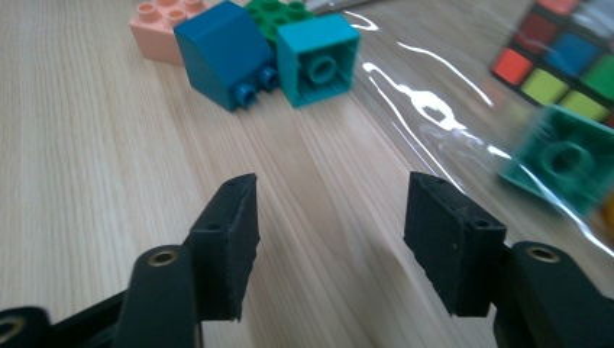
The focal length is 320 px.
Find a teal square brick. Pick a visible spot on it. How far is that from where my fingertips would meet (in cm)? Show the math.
Where the fingertips would meet: at (331, 192), depth ≈ 11.2 cm
Teal square brick: at (316, 41), depth ≈ 13.0 cm
Ahead = object depth - fingertip depth = 13.0 - 11.2 = 1.8 cm
Right of the fingertips ≈ -0.5 cm
Down from the fingertips ≈ -6.1 cm
Total distance = sqrt(ahead^2 + right^2 + down^2) = sqrt(1.8^2 + (-0.5)^2 + (-6.1)^2) = 6.4 cm
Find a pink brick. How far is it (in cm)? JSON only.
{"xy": [154, 16], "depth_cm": 15.2}
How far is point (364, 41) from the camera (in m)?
0.184
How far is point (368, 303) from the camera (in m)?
0.104
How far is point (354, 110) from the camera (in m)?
0.153
